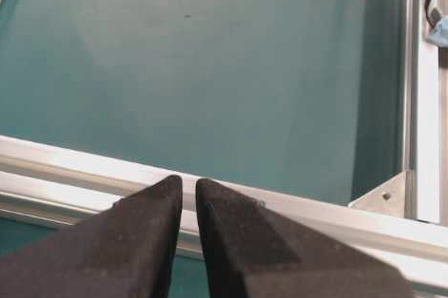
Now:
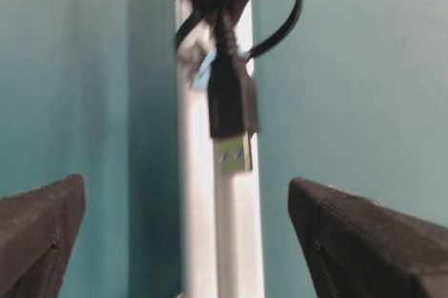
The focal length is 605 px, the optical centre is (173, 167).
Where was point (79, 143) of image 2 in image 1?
[325, 76]
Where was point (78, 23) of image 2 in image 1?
[331, 5]
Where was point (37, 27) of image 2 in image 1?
[302, 2]
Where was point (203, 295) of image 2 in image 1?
[427, 168]
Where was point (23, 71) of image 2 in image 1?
[289, 25]
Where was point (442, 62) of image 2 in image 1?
out of view
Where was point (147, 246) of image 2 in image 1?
[371, 151]
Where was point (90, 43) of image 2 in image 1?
[339, 18]
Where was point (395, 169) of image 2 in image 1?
out of view
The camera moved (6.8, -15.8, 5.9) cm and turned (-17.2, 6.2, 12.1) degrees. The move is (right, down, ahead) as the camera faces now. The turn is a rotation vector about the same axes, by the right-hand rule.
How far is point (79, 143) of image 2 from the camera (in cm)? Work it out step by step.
Same point in image 1: (325, 76)
Lens distortion: small
Corrected for the turn = (325, 76) rotated by (17.2, -6.2, -12.1) degrees = (225, -146)
Disparity in y = -146 - 143 = -289 px
Pixels from centre = -146 - 167 = -313 px
Depth = (focal length * move down - pixels from centre * move ahead) / disparity = (605 * (-15.8) - (-313) * 5.9) / (-289) = (-9559 - (-1846.7)) / (-289) = -7712.3 / (-289) = 26.7 cm
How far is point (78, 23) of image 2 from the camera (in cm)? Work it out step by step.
Same point in image 1: (331, 5)
Lens distortion: small
Corrected for the turn = (331, 5) rotated by (17.2, -6.2, -12.1) degrees = (218, -235)
Disparity in y = -235 - 23 = -258 px
Pixels from centre = -235 - 167 = -402 px
Depth = (focal length * move down - pixels from centre * move ahead) / disparity = (605 * (-15.8) - (-402) * 5.9) / (-258) = (-9559 - (-2371.8)) / (-258) = -7187.2 / (-258) = 27.9 cm
